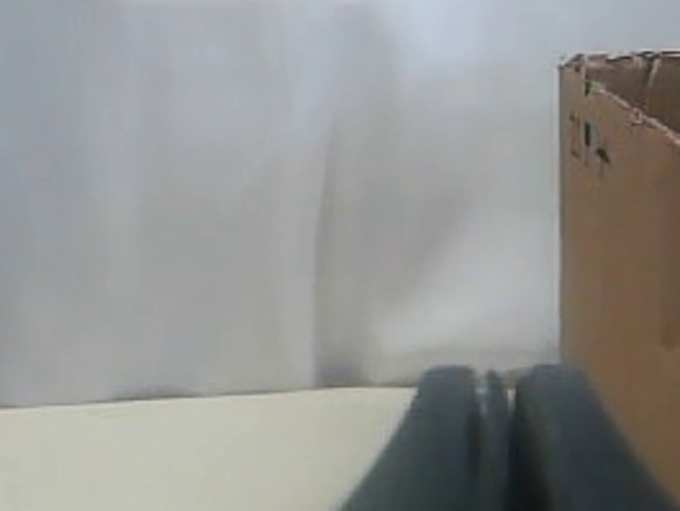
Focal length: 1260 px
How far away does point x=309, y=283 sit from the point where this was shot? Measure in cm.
71.3 cm
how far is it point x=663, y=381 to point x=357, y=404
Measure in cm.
24.5 cm
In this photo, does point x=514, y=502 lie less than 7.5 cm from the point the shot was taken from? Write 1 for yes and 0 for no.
0
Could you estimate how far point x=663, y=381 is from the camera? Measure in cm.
50.9 cm
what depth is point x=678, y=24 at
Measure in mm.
670 mm
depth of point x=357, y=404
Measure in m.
0.719 m
